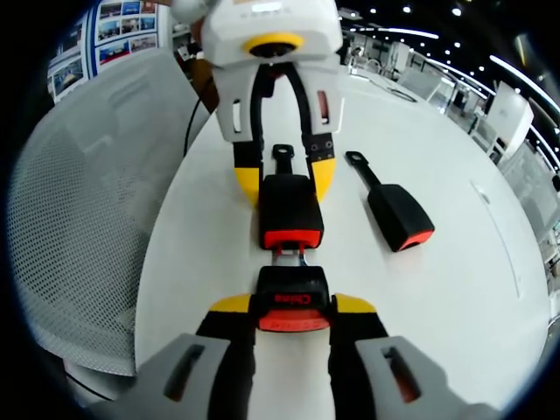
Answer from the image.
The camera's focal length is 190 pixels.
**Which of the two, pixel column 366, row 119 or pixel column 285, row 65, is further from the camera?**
Pixel column 366, row 119

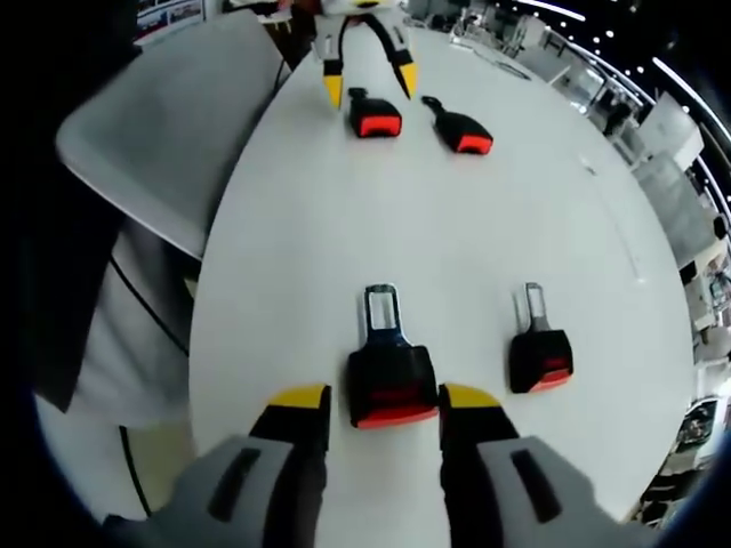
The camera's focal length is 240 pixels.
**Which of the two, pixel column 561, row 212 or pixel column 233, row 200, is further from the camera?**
Pixel column 561, row 212

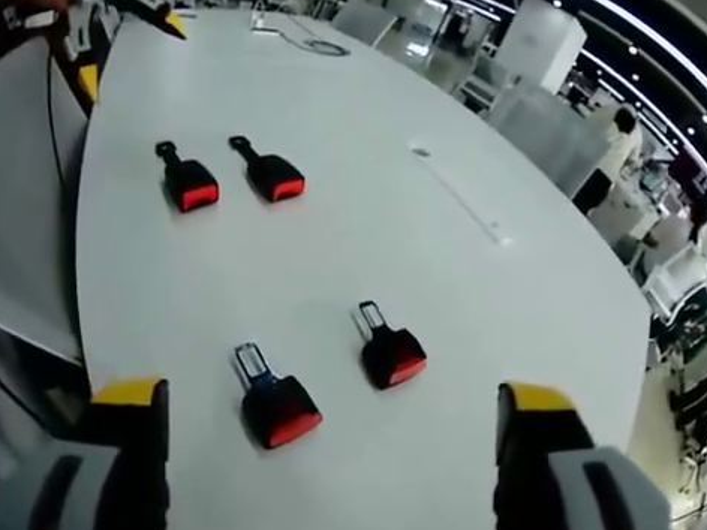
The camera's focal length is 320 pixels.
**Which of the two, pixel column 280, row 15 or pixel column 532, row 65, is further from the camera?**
Pixel column 532, row 65

